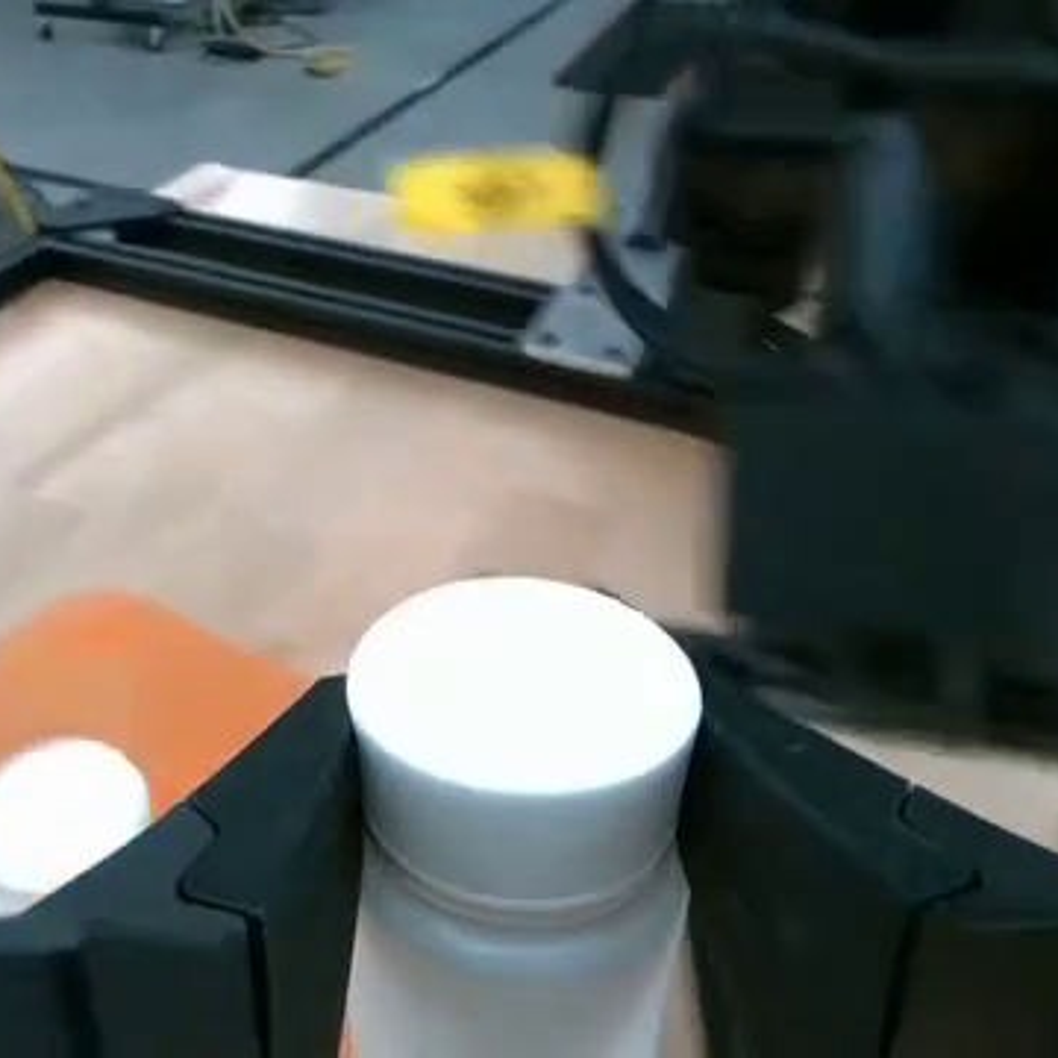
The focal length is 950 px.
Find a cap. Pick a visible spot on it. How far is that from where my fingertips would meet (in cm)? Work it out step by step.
Where the fingertips would meet: at (504, 704), depth ≈ 11.0 cm
Cap: at (515, 880), depth ≈ 8.6 cm
Forward = object depth - fingertip depth = 8.6 - 11.0 = -2.4 cm
Right of the fingertips ≈ -0.1 cm
Down from the fingertips ≈ 1.2 cm
Straight-line distance = √(forward² + right² + down²) = √((-2.4)² + (-0.1)² + 1.2²) = 2.7 cm
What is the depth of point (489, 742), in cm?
8.6
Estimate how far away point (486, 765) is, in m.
0.084
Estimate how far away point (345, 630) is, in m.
0.335
